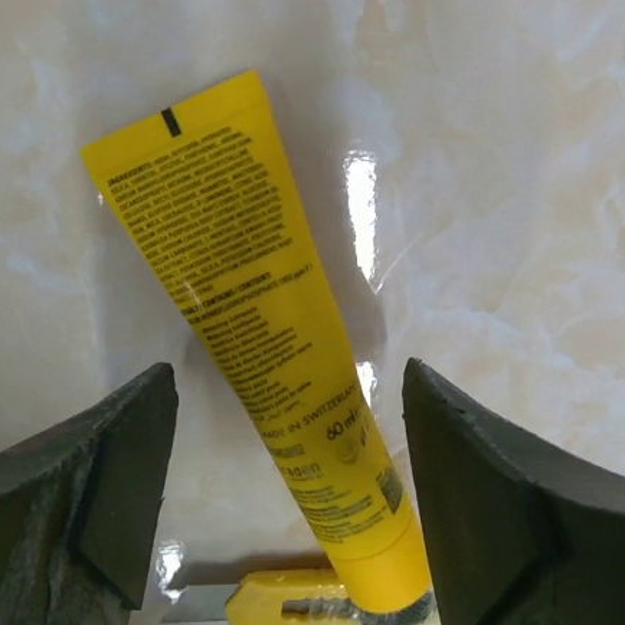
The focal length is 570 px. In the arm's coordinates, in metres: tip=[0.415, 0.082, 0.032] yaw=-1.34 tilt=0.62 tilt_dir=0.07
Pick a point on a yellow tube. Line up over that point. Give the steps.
Yellow tube: pixel (262, 323)
Where the gripper would land: (291, 375)
Offset right in the picture ≈ -0.007 m
Offset up in the picture ≈ 0.017 m
Picture right, in the arm's axes = (cos(yaw), sin(yaw)) = (cos(-1.34), sin(-1.34)) = (0.229, -0.973)
Picture up, in the arm's axes = (-sin(yaw), cos(yaw)) = (0.973, 0.229)
Move = offset right × picture right + offset up × picture up = -0.007 × (0.229, -0.973) + 0.017 × (0.973, 0.229) = (0.015, 0.011) m
Target = tip + move = (0.415, 0.082) + (0.015, 0.011) = (0.430, 0.093) m
Length of the move = √(0.015² + 0.011²) = 0.019 m
Lined up already (within 0.02 m)? 0.019 < 0.02, so yes
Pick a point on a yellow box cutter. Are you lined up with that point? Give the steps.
Yellow box cutter: pixel (277, 604)
Where the gripper would land: (291, 375)
Offset right in the picture ≈ -0.002 m
Offset up in the picture ≈ -0.083 m
Picture right, in the arm's axes = (cos(yaw), sin(yaw)) = (cos(-1.34), sin(-1.34)) = (0.229, -0.973)
Picture up, in the arm's axes = (-sin(yaw), cos(yaw)) = (0.973, 0.229)
Move = offset right × picture right + offset up × picture up = -0.002 × (0.229, -0.973) + (-0.083) × (0.973, 0.229) = (-0.081, -0.017) m
Target = tip + move = (0.415, 0.082) + (-0.081, -0.017) = (0.334, 0.065) m
Length of the move = √((-0.081)² + (-0.017)²) = 0.083 m
Lined up (within 0.02 m)? 0.083 ≥ 0.02, so no
